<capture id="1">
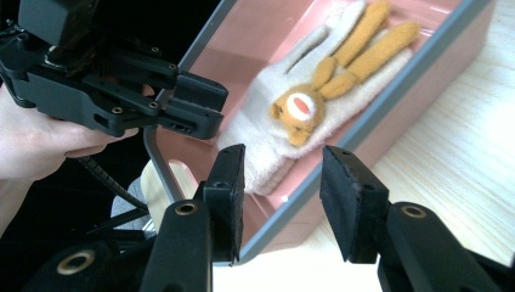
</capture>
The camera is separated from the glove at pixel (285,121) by 22 centimetres.
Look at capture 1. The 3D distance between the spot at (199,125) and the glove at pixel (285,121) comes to 7 centimetres.
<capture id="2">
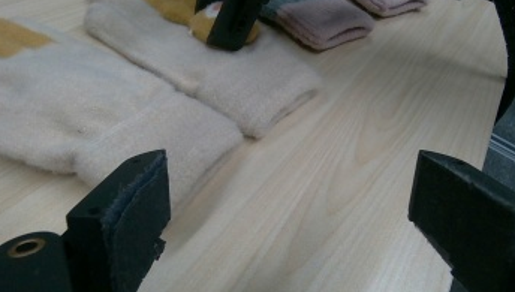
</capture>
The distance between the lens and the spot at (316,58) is 26 centimetres.
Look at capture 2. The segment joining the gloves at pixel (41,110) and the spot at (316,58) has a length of 19 centimetres.
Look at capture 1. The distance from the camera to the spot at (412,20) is 22 centimetres.
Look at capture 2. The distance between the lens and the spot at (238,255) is 15 centimetres.
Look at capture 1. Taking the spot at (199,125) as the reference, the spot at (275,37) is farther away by 11 centimetres.
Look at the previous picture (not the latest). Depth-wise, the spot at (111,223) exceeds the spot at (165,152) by 95 centimetres.
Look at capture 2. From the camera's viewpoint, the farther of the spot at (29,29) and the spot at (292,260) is the spot at (29,29).
